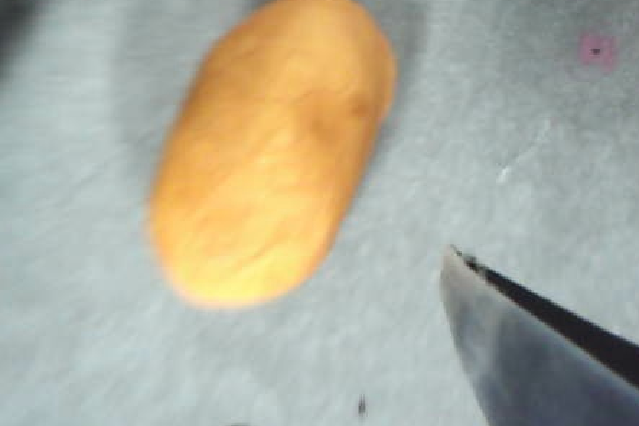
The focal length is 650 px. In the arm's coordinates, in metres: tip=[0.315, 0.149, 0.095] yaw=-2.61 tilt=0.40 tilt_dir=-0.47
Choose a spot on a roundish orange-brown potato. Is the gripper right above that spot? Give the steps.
Roundish orange-brown potato: pixel (271, 139)
Where the gripper would land: (257, 235)
Gap right in the image ≈ 0.004 m
Gap up in the image ≈ 0.024 m
Image right, in the arm's axes = (cos(yaw), sin(yaw)) = (cos(-2.61), sin(-2.61)) = (-0.862, -0.507)
Image up, in the arm's axes = (-sin(yaw), cos(yaw)) = (0.507, -0.862)
Move = gap right × image right + gap up × image up = 0.004 × (-0.862, -0.507) + 0.024 × (0.507, -0.862) = (0.009, -0.023) m
Goal = tip + move = (0.315, 0.149) + (0.009, -0.023) = (0.324, 0.126) m
Distance to move = √(0.009² + (-0.023)²) = 0.025 m
Lined up (within 0.02 m)? 0.025 ≥ 0.02, so no
